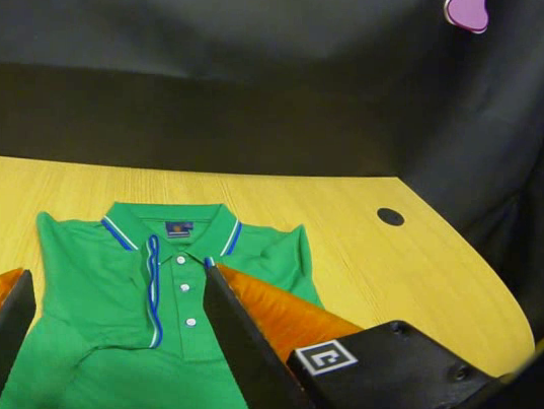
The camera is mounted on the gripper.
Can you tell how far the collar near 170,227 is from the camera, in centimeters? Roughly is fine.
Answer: 38
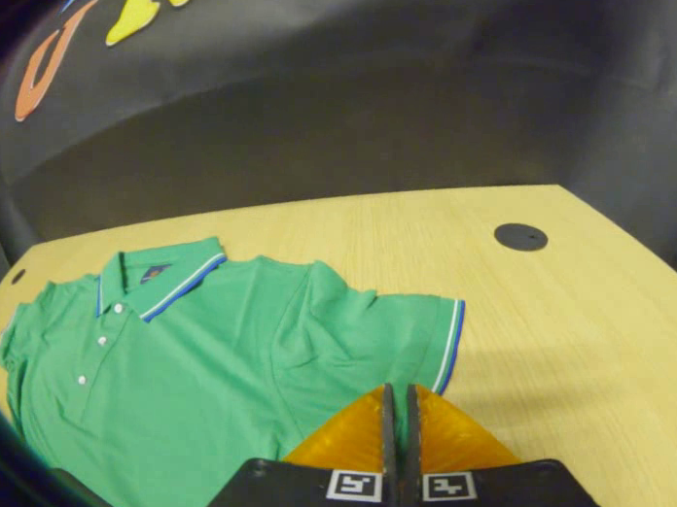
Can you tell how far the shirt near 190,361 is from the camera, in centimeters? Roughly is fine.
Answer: 19
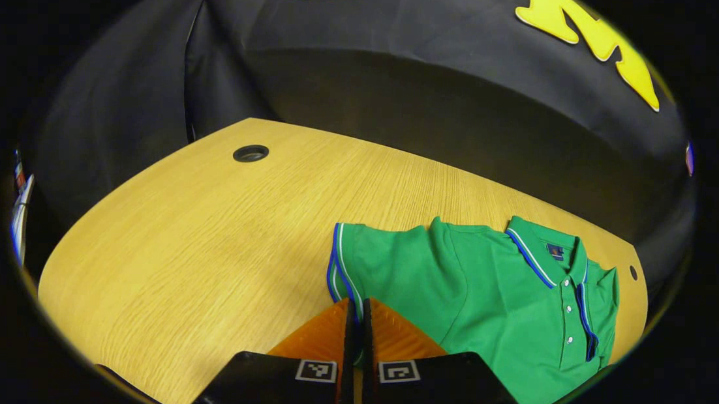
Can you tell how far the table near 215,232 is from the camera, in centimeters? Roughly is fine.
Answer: 15
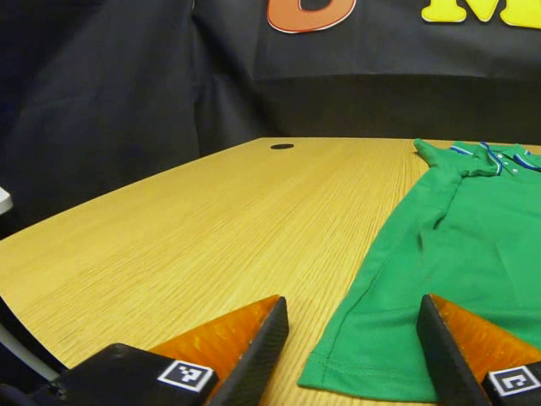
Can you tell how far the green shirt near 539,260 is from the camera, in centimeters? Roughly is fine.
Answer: 12
